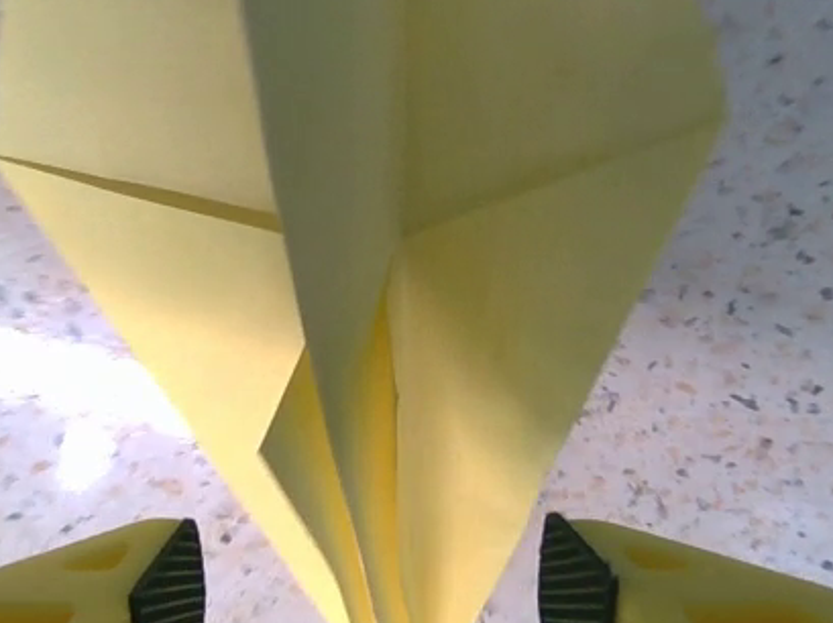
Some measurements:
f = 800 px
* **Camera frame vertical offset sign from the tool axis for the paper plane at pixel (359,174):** Up
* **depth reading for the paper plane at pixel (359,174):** 105 millimetres
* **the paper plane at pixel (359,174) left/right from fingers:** Left: 2 millimetres
